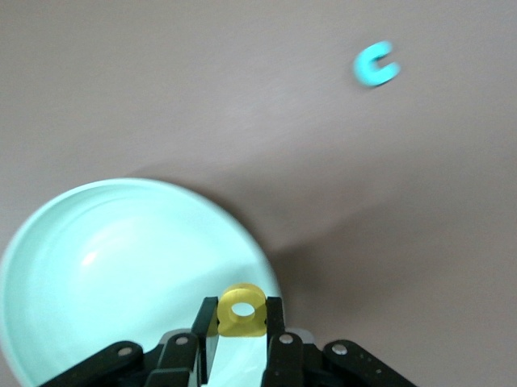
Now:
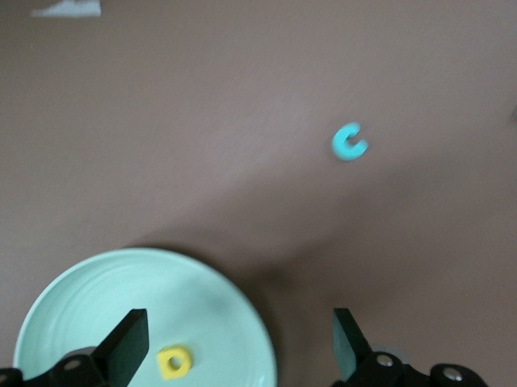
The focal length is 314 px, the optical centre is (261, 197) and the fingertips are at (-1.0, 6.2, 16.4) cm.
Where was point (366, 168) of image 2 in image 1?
[394, 97]
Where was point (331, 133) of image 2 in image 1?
[354, 54]
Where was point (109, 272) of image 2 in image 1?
[102, 204]
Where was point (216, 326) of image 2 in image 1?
[218, 274]
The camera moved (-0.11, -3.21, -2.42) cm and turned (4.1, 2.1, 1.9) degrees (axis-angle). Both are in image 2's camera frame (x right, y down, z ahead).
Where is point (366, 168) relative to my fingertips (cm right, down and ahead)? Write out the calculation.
In image 1: (394, 97)
Lens distortion: small
Corrected for the turn = (394, 97) rotated by (-4.1, -2.1, -1.9) degrees = (375, 118)
Disparity in y = 118 - 168 = -50 px
Pixels from centre = 118 - 197 = -79 px
Depth = (focal length * move down - pixels from centre * move ahead) / disparity = (314 * (-3.21) - (-79) * (-2.42)) / (-50) = (-1007.94 - 191.18) / (-50) = -1199.12 / (-50) = 24.0 cm
Right of the camera = (x - centre x) * depth / focal length = (366 - 261) * 24.0 / 314 = 8.0 cm
Down from the camera = (y - centre y) * depth / focal length = (168 - 197) * 24.0 / 314 = -2.2 cm
From the fingertips = (right, down, depth) - fingertips = (8.0, -2.2, 24.0) - (-1.0, 6.2, 16.4) = (9.0, -8.4, 7.6) cm
Between the fingers? no
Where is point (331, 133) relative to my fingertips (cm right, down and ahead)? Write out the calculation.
In image 1: (354, 54)
Lens distortion: small
Corrected for the turn = (354, 54) rotated by (-4.1, -2.1, -1.9) degrees = (335, 79)
Disparity in y = 79 - 133 = -54 px
Pixels from centre = 79 - 197 = -118 px
Depth = (focal length * move down - pixels from centre * move ahead) / disparity = (314 * (-3.21) - (-118) * (-2.42)) / (-54) = (-1007.94 - 285.56) / (-54) = -1293.5 / (-54) = 24.0 cm
Right of the camera = (x - centre x) * depth / focal length = (331 - 261) * 24.0 / 314 = 5.4 cm
Down from the camera = (y - centre y) * depth / focal length = (133 - 197) * 24.0 / 314 = -4.9 cm
From the fingertips = (right, down, depth) - fingertips = (5.4, -4.9, 24.0) - (-1.0, 6.2, 16.4) = (6.4, -11.1, 7.6) cm
Between the fingers? no
